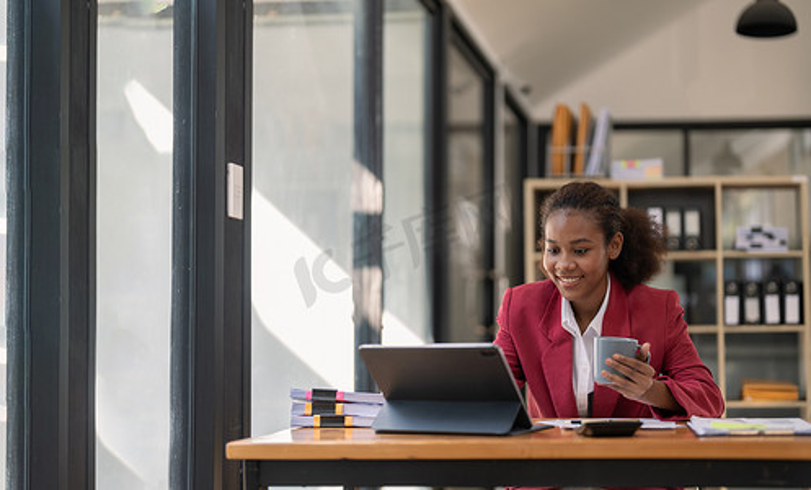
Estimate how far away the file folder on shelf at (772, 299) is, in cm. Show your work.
Edges: (772, 279), (772, 324)
Real span ≈ 21.3 cm
Span in the image = 324 − 279 = 45 px
Focal length ≈ 1080 px
Depth = focal length × real span ÷ span in the image = 1080 × 21.3 ÷ 45 = 511.2 cm
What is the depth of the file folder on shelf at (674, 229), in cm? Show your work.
Edges: (673, 208), (674, 249)
Real span ≈ 19.8 cm
Span in the image = √((674 − 673)² + (249 − 208)²) = 41 px
Depth = focal length × real span ÷ span in the image = 1080 × 19.8 ÷ 41 = 521.6 cm
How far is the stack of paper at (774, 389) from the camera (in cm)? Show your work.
Edges: (741, 391), (799, 391)
Real span ≈ 27.4 cm
Span in the image = 799 − 741 = 58 px
Depth = focal length × real span ÷ span in the image = 1080 × 27.4 ÷ 58 = 510.2 cm
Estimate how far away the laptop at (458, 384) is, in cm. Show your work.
Edges: (371, 427), (538, 427)
Real span ≈ 27.7 cm
Span in the image = 538 − 371 = 167 px
Depth = focal length × real span ÷ span in the image = 1080 × 27.7 ÷ 167 = 179.1 cm
